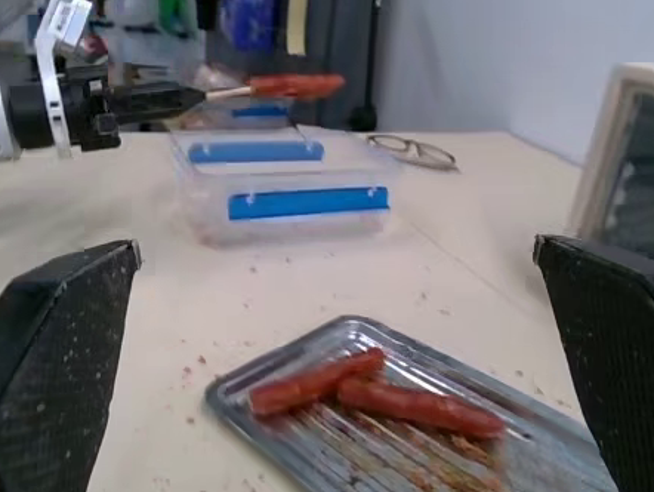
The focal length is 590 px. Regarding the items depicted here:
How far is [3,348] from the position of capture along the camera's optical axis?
0.07 meters

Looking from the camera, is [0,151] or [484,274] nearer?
[0,151]

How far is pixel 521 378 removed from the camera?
0.39 metres

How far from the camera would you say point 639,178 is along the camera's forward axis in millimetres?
437

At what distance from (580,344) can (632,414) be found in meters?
0.01

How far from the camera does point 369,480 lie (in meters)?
0.29

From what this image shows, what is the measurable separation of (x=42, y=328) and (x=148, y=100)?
43.3cm

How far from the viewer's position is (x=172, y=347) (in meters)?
0.37

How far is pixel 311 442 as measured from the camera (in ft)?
1.00

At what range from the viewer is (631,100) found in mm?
424

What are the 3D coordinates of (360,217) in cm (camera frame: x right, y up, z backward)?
(3.1, 2.8, -54.5)

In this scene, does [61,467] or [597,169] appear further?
[597,169]

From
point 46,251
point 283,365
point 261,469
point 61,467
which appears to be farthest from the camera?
point 46,251

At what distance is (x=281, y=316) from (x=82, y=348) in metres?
0.35

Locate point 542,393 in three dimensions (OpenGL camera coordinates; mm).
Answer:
(136, -93, -376)

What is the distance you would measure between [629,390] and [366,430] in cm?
25.4

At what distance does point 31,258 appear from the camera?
429mm

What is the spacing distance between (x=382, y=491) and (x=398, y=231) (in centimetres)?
34.1

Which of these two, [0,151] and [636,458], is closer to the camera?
[636,458]

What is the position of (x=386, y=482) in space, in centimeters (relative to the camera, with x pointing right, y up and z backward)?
(2.9, -11.4, -28.6)

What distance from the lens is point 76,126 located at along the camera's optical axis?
433 mm

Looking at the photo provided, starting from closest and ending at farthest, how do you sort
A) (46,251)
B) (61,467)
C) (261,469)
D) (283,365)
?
1. (61,467)
2. (261,469)
3. (283,365)
4. (46,251)

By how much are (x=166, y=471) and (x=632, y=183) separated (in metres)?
0.38
